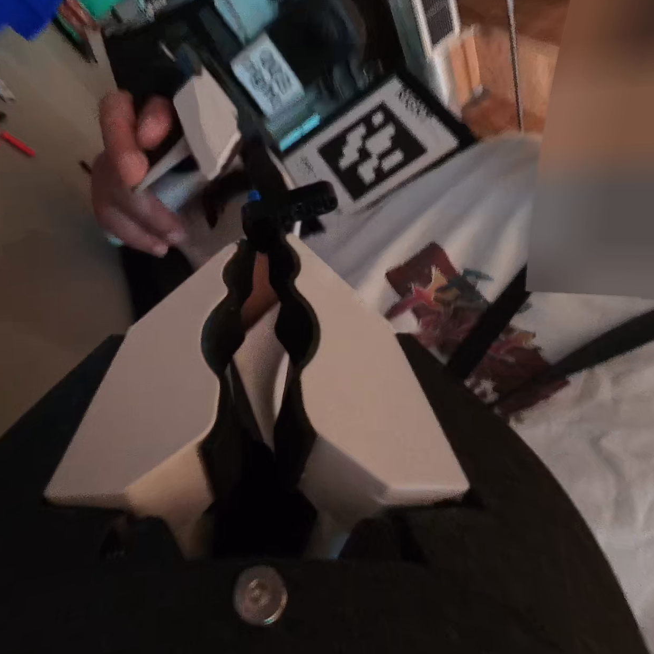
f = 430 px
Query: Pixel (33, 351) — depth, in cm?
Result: about 17.1 cm
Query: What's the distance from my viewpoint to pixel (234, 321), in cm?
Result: about 10.1 cm
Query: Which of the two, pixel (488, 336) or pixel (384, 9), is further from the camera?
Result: pixel (384, 9)
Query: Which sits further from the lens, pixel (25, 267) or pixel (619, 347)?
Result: pixel (619, 347)
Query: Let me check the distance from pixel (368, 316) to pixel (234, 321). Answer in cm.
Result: about 3.2 cm
